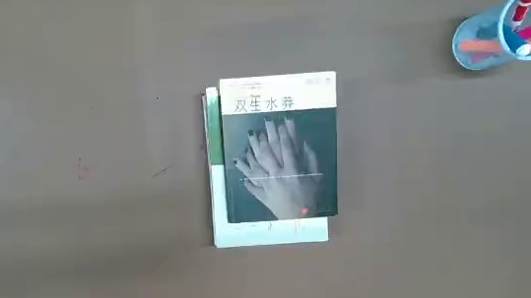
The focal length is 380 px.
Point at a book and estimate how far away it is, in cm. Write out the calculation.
Location: (278, 116)
Endpoints: (276, 75), (285, 220)
Size in pixels = sqrt((285 - 276)^2 + (220 - 75)^2) = 145 px
Real size ≈ 20.9 cm
Distance from the camera = focal length * real size / size in pixels = 380 * 20.9 / 145 = 54.8 cm
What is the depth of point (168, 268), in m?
0.631
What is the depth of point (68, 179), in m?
0.606
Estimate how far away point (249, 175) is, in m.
0.560
